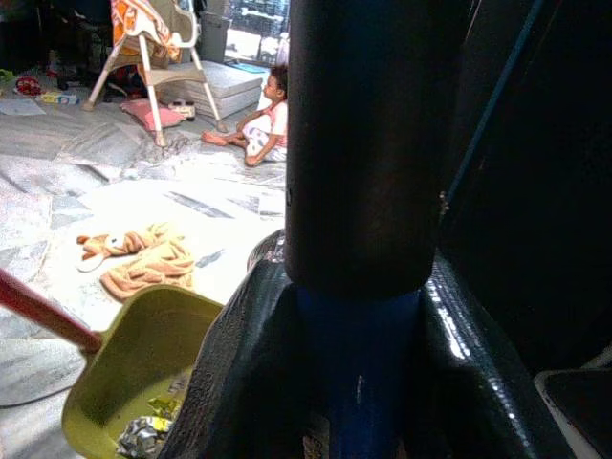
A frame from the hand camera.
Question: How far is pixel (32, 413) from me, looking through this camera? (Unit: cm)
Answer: about 81.4 cm

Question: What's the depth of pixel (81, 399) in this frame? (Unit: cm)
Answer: about 48.8 cm

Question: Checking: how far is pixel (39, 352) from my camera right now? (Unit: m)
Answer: about 0.928 m

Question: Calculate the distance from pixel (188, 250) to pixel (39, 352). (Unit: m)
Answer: about 0.516 m

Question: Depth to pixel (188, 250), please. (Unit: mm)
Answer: about 1333 mm

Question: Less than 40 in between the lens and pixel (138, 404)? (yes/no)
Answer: yes

